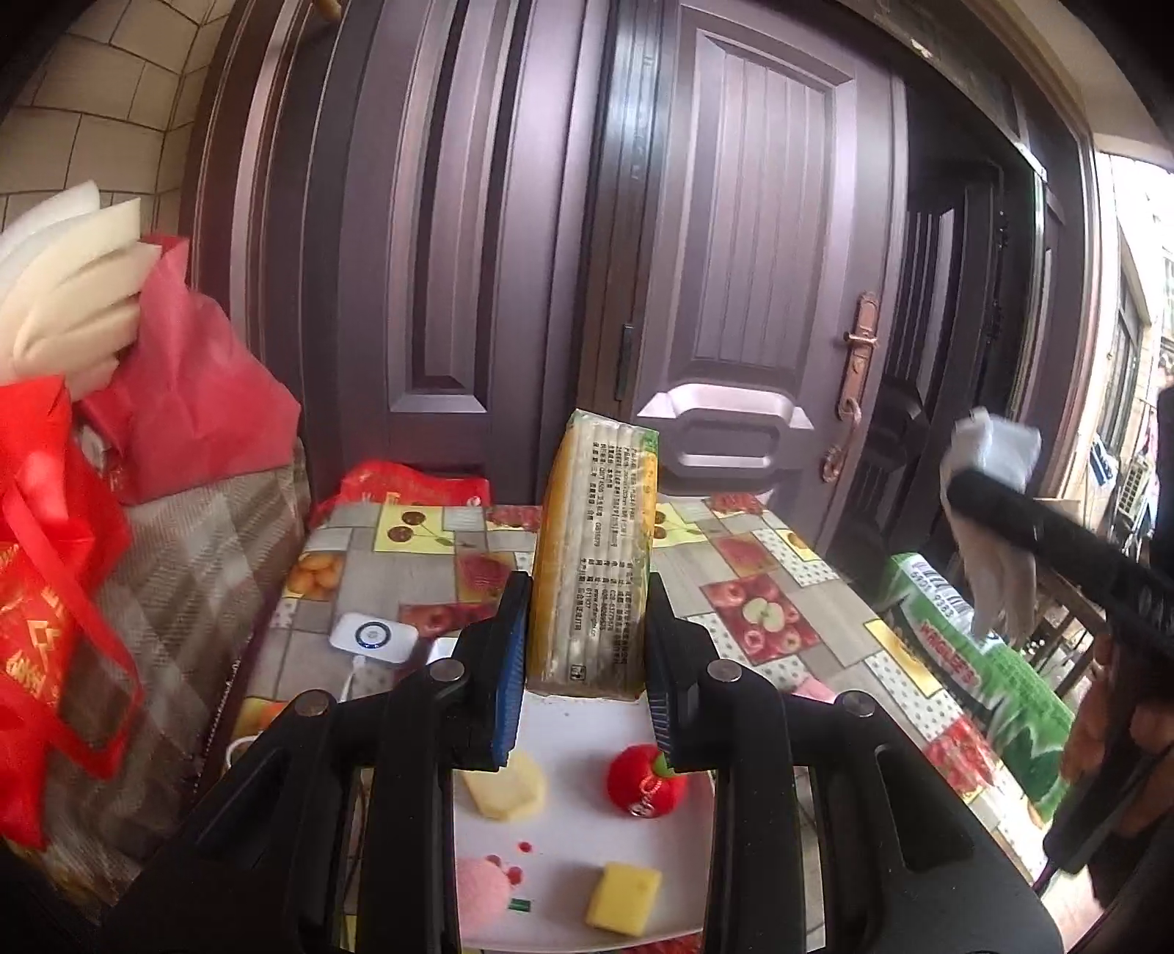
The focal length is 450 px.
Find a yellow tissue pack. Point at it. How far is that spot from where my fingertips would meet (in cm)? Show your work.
Where the fingertips would meet: pixel (579, 598), depth: about 13.1 cm
Yellow tissue pack: pixel (593, 550), depth: about 10.7 cm
Forward = object depth - fingertip depth = 10.7 - 13.1 = -2.4 cm
Right of the fingertips: about 0.3 cm
Down from the fingertips: about -1.8 cm
Straight-line distance = sqrt(forward^2 + right^2 + down^2) = sqrt((-2.4)^2 + 0.3^2 + (-1.8)^2) = 3.0 cm
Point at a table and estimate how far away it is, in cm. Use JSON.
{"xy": [763, 588], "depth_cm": 62.9}
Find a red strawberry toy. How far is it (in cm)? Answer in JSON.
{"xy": [646, 781], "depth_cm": 30.4}
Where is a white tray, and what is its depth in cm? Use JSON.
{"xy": [573, 726], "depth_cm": 39.7}
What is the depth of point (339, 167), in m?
0.631
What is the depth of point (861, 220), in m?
0.869
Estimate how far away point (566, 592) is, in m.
0.102
